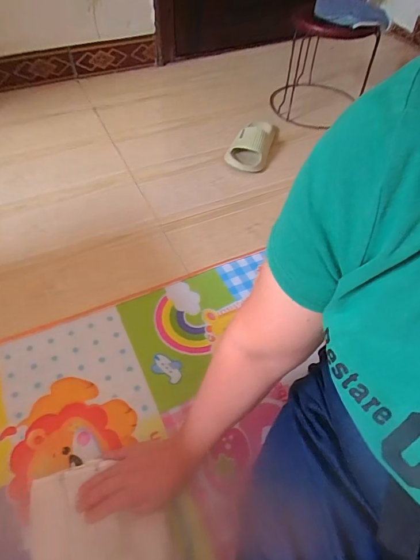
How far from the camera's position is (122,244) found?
813 mm

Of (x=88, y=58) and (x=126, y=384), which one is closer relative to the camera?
(x=126, y=384)

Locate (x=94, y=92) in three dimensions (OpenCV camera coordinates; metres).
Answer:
(-0.396, -0.644, 1.255)

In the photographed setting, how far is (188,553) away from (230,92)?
51.67 inches

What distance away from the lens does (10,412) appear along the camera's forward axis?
57.7 centimetres

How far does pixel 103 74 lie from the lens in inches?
51.98

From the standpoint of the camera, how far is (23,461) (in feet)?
1.74

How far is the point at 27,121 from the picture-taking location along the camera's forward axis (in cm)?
110.6

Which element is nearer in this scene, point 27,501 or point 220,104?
point 27,501

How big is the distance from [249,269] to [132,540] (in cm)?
50.5

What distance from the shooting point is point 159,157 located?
1.04 meters

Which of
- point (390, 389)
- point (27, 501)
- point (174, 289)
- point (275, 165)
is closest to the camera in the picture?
point (390, 389)

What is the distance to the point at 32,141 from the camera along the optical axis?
3.350ft

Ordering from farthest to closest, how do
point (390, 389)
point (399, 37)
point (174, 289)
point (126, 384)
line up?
point (399, 37) > point (174, 289) > point (126, 384) > point (390, 389)

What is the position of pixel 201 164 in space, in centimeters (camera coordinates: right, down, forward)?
(-2.5, -32.5, 103.1)

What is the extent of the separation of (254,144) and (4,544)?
0.96 m

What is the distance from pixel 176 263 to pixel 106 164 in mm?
420

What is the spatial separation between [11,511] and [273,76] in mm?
1435

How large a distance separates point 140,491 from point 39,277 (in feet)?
1.54

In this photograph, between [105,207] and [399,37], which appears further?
[399,37]

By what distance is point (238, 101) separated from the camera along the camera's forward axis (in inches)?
49.61

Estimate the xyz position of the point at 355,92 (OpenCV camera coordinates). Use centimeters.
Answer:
(56.6, -72.9, 142.1)

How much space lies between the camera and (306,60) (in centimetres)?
127.2
